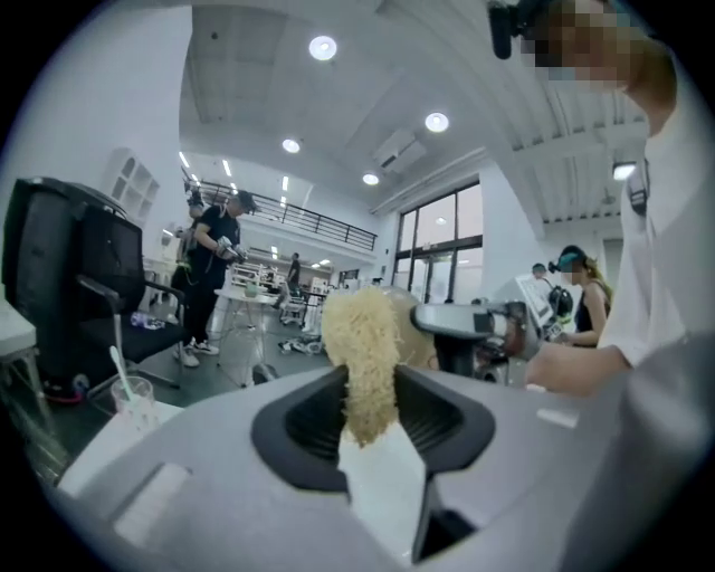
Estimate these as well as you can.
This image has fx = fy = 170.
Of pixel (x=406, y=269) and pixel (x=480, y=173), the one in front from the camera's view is pixel (x=480, y=173).
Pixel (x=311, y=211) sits 6.22m from the camera.
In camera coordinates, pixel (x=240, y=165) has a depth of 4.99m.
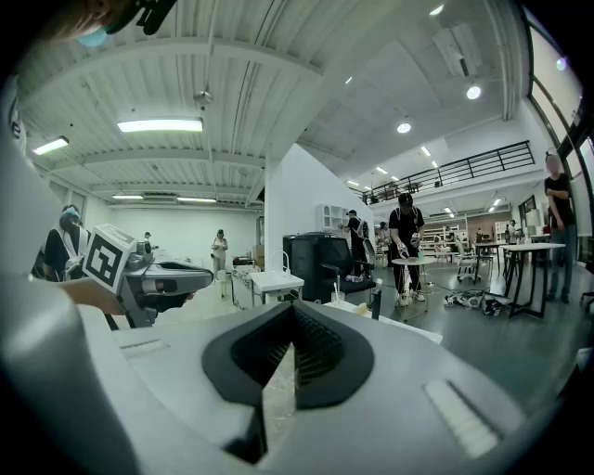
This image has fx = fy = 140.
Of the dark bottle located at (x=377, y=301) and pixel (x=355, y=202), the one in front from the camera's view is the dark bottle located at (x=377, y=301).
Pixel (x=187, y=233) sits 4.42m from the camera.
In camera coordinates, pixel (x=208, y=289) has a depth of 3.24m.
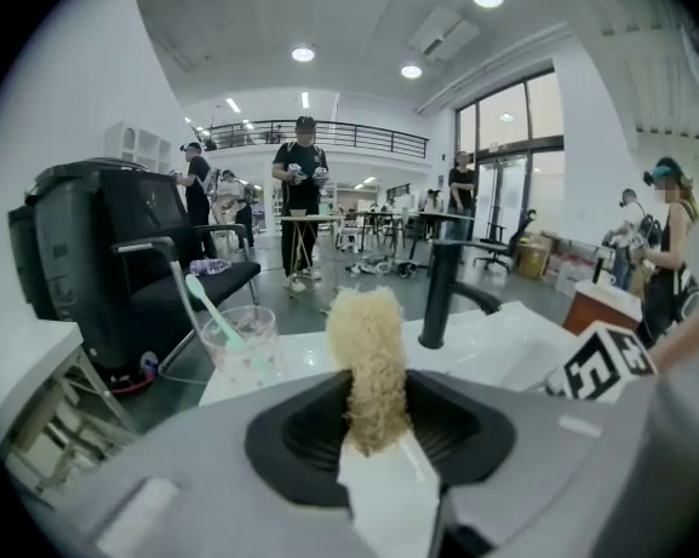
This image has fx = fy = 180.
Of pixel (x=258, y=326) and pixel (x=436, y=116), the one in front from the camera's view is pixel (x=258, y=326).
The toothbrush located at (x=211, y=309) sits 0.22m from the camera.
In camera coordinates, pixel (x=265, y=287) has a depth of 1.84m.
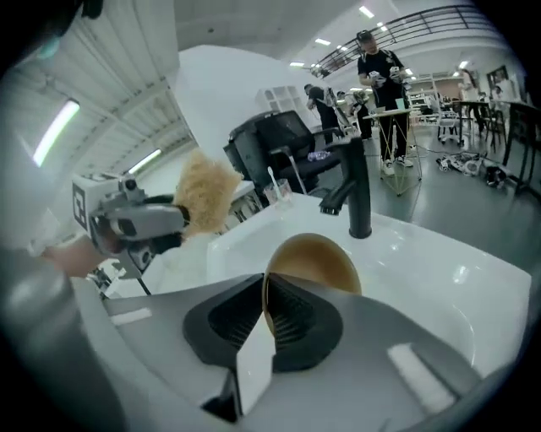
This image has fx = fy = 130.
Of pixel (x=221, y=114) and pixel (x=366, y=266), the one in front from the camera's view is pixel (x=366, y=266).
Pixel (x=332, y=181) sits 1.60m from the camera.
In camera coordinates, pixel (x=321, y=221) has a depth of 0.32m.
